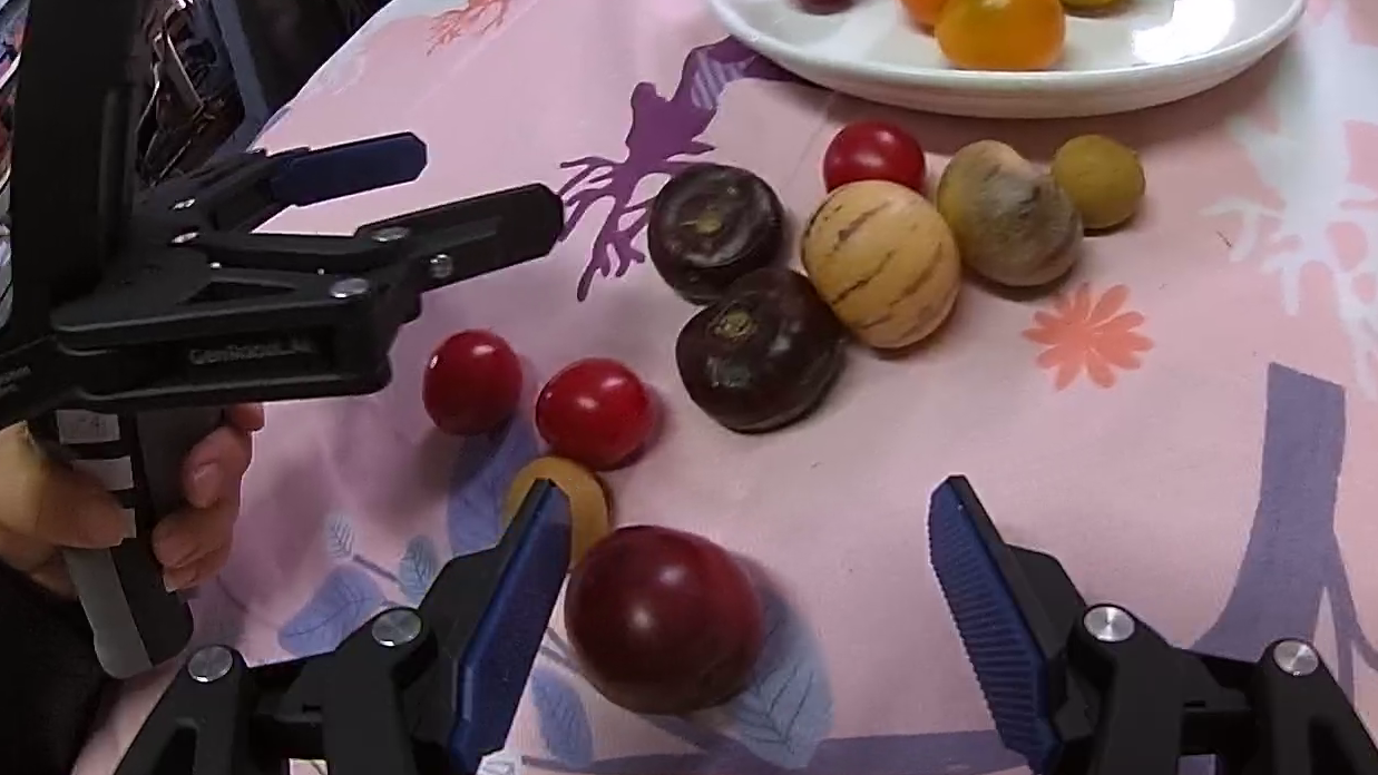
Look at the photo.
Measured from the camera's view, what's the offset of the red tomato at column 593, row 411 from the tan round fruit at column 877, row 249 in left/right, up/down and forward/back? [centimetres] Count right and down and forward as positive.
(-6.7, +3.8, +1.7)
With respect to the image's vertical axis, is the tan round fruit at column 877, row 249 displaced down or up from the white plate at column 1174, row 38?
down
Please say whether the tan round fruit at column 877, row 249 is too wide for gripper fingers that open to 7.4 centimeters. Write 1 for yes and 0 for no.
0
